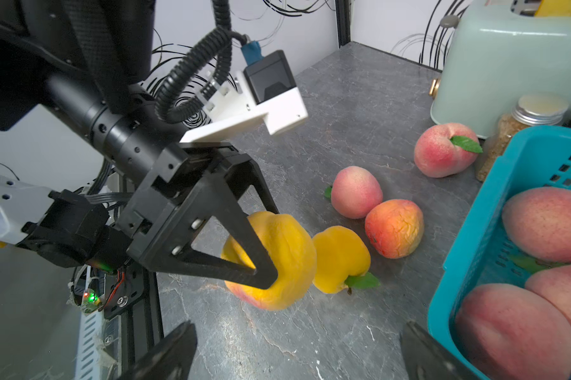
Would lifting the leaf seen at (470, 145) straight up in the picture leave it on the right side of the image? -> yes
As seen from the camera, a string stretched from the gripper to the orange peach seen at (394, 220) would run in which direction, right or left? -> right
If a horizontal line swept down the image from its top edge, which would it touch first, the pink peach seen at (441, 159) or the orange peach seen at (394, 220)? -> the pink peach
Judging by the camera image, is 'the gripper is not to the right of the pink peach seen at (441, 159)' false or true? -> true
